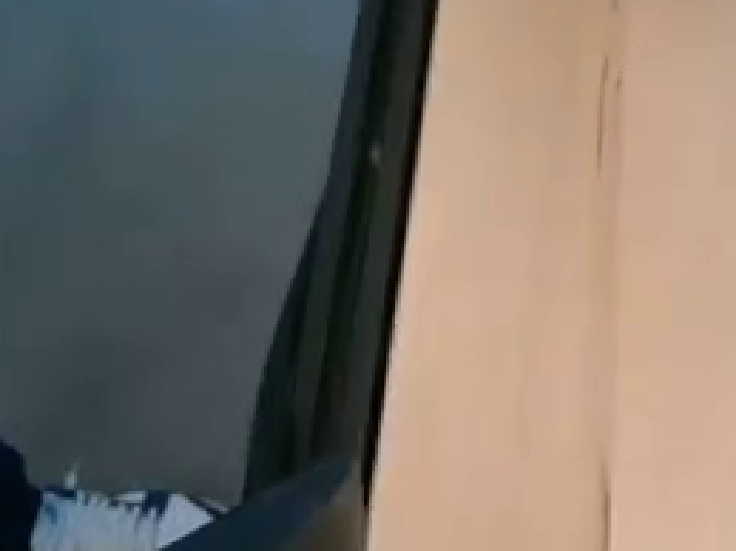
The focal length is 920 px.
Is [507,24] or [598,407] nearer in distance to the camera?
[598,407]

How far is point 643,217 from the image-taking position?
20.7 centimetres

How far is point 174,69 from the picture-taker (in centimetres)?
133.7

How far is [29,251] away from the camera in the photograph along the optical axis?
126.6 centimetres

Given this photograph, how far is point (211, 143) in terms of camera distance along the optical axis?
126.5 cm

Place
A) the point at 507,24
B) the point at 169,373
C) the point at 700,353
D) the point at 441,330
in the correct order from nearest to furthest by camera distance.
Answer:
1. the point at 700,353
2. the point at 441,330
3. the point at 507,24
4. the point at 169,373

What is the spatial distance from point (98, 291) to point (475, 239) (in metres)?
1.049

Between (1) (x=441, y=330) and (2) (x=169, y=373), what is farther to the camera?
(2) (x=169, y=373)

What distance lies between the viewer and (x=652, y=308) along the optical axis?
0.645 feet

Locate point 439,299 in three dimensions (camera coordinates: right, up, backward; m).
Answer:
(0.017, -0.006, -0.214)

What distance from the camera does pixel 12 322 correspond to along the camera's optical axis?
1.221 meters

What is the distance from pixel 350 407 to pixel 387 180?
0.193 ft

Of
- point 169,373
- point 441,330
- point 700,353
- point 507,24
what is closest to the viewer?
point 700,353

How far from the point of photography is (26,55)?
1.431 meters

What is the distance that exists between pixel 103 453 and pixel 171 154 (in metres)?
0.401

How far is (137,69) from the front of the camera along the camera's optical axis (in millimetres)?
1356

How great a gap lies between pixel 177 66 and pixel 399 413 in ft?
3.946

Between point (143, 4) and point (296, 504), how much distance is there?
55.48 inches

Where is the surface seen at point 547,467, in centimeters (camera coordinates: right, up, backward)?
(3.8, -4.0, -18.8)

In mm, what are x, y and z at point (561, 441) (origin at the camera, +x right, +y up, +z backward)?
(41, -35, -190)

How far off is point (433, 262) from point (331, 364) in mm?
34

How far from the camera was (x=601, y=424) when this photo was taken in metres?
0.188

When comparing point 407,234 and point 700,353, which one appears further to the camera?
point 407,234
